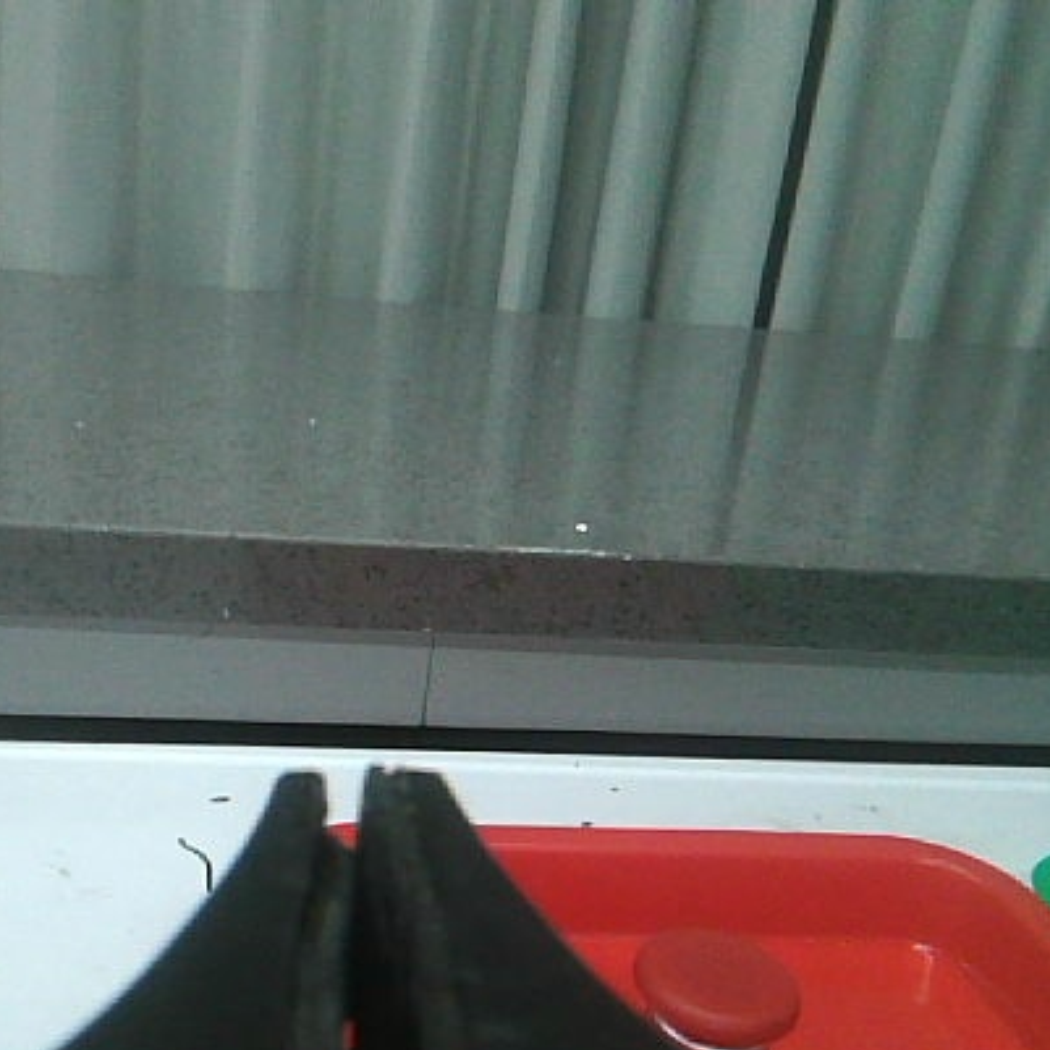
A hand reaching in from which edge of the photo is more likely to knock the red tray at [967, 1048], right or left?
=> right
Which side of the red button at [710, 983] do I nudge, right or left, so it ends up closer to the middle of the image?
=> right
